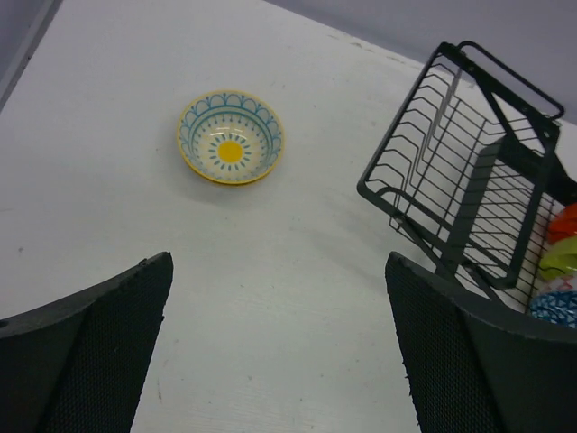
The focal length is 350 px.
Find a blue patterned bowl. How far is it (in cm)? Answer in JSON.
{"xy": [229, 133], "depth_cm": 45.0}
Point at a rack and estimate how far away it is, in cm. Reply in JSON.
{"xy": [467, 176], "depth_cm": 56.3}
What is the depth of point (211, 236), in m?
0.43
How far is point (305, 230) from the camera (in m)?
0.47
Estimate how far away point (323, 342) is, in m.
0.43
